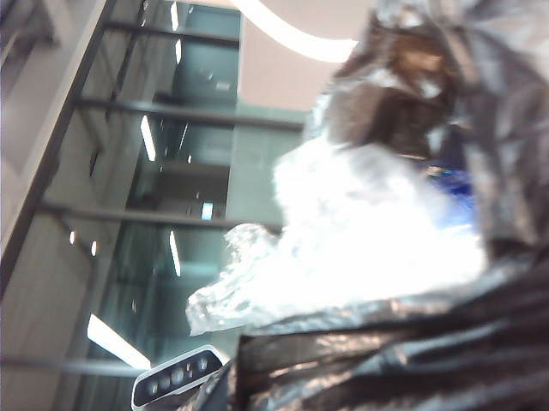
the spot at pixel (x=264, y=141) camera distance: 135 inches
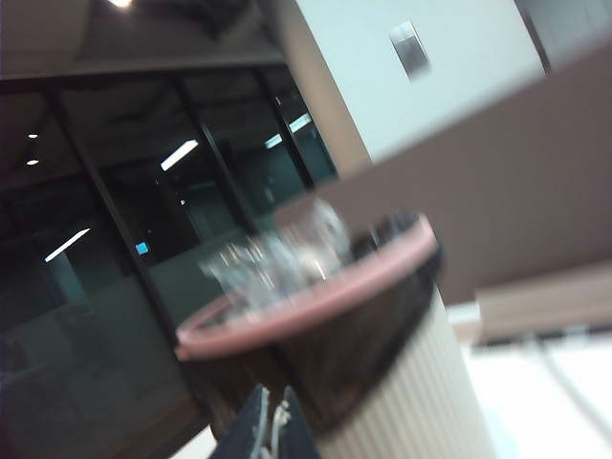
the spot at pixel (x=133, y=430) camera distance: 109 inches
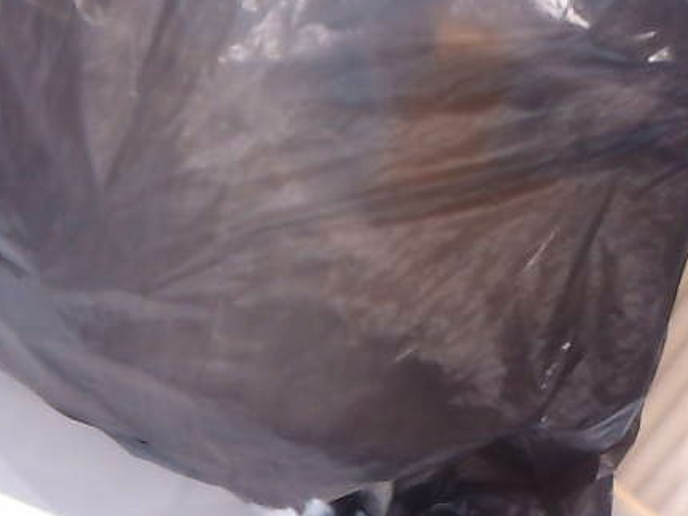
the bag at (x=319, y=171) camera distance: 7 inches
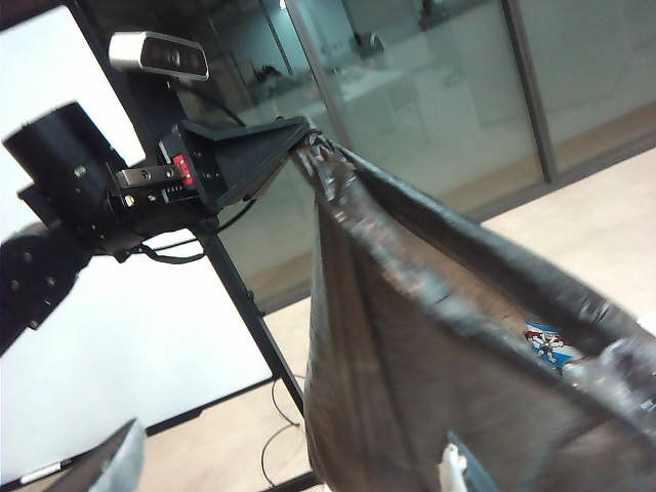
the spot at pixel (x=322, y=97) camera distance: 107 inches
